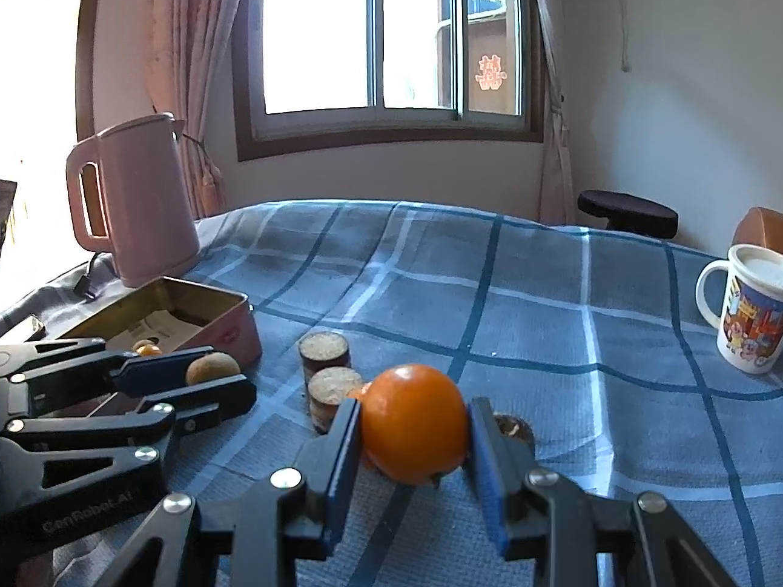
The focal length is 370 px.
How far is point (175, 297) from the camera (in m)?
0.32
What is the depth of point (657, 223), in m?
1.61
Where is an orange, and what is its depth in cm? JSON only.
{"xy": [414, 423], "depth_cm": 10.7}
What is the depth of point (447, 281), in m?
0.37
